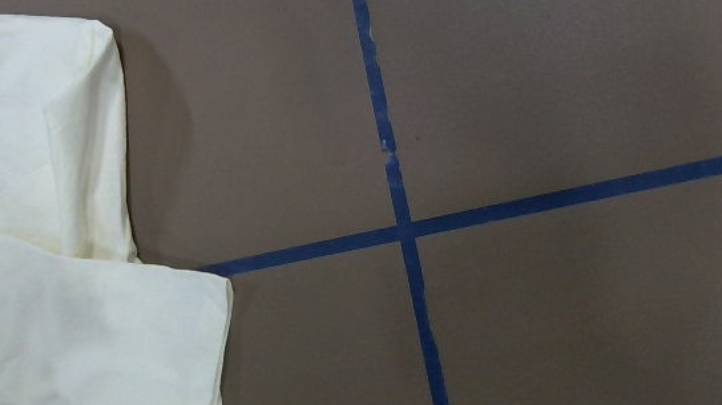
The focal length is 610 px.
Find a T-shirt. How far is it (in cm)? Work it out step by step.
Pixel: (43, 141)
Opposite edges: (47, 17), (47, 250)
Apparent size = 250 - 17 = 233 px
Real size ~ 18.6 cm
Distance from the camera = focal length * real size / apparent size = 610 * 18.6 / 233 = 48.7 cm
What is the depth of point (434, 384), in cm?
38.1
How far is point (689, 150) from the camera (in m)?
0.355
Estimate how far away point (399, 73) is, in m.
0.409
